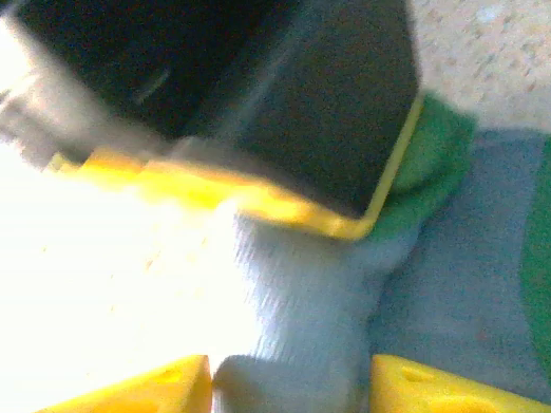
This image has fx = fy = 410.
Give the depth of the point at x=13, y=168 relative to the camera.

0.218 metres

How far is the point at x=75, y=333 from me, looking through this camera?

0.158 metres

Tell me the depth offset from the point at x=197, y=359 to the point at x=443, y=82.

0.059 metres

Find the distance between the point at x=443, y=82 and the point at x=13, y=168.

0.210 metres

How far is the point at x=364, y=365 from where the picture was taken?

0.092 metres

Who's farther from the camera here, the point at x=449, y=206 or the point at x=361, y=142?

the point at x=449, y=206

